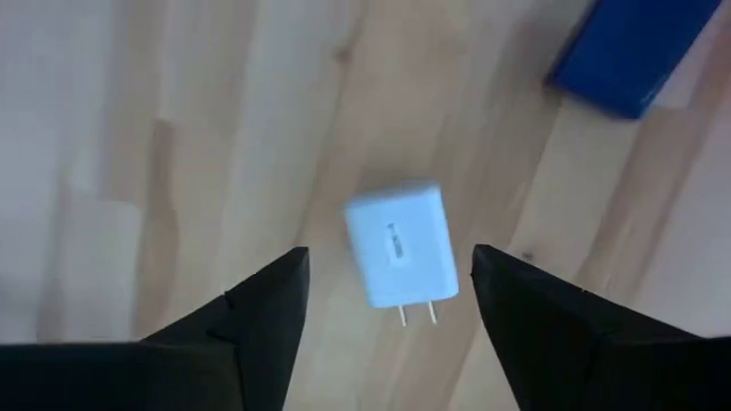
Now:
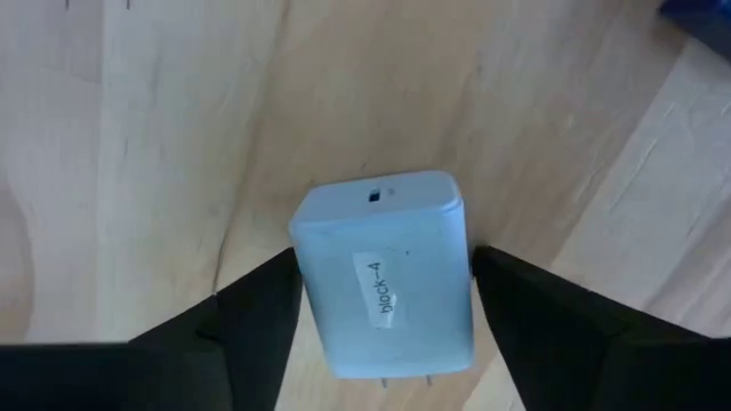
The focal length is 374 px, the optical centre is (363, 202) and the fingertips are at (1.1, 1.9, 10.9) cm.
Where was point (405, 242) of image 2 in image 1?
[408, 214]
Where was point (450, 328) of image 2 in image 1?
[441, 267]
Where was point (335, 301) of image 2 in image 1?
[369, 253]
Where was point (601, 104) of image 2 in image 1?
[520, 137]
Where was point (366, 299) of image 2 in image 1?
[387, 247]
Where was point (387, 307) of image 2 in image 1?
[400, 252]
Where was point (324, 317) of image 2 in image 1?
[364, 264]
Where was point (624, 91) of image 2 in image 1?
[532, 129]
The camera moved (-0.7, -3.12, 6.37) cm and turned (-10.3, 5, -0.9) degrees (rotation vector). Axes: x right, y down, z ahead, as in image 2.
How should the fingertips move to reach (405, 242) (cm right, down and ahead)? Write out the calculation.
Match in image 1: (408, 214)
Lens distortion: small
Without the rotation = (408, 214) rotated by (10.3, -5, 0.9) degrees = (376, 147)
Parallax in y = 147 - 242 = -95 px
Pixels from centre = 147 - 202 = -55 px
Depth = (focal length * move down - pixels from centre * move ahead) / parallax = (374 * (-3.12) - (-55) * 6.37) / (-95) = (-1166.88 - (-350.35)) / (-95) = -816.53 / (-95) = 8.6 cm
Right of the camera = (x - centre x) * depth / focal length = (405 - 363) * 8.6 / 374 = 1.0 cm
Down from the camera = (y - centre y) * depth / focal length = (242 - 202) * 8.6 / 374 = 0.9 cm
Offset = (right, down, depth) - fingertips = (1.0, 0.9, 8.6) - (1.1, 1.9, 10.9) = (-0.1, -1.0, -2.3) cm
Between the fingers? maybe
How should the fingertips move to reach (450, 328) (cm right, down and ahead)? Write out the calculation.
Match in image 1: (441, 267)
Lens distortion: small
Without the rotation = (441, 267) rotated by (10.3, -5, 0.9) degrees = (406, 200)
Parallax in y = 200 - 328 = -128 px
Pixels from centre = 200 - 202 = -2 px
Depth = (focal length * move down - pixels from centre * move ahead) / parallax = (374 * (-3.12) - (-2) * 6.37) / (-128) = (-1166.88 - (-12.74)) / (-128) = -1154.14 / (-128) = 9.0 cm
Right of the camera = (x - centre x) * depth / focal length = (450 - 363) * 9.0 / 374 = 2.1 cm
Down from the camera = (y - centre y) * depth / focal length = (328 - 202) * 9.0 / 374 = 3.0 cm
Offset = (right, down, depth) - fingertips = (2.1, 3.0, 9.0) - (1.1, 1.9, 10.9) = (1.0, 1.1, -1.9) cm
Between the fingers? yes
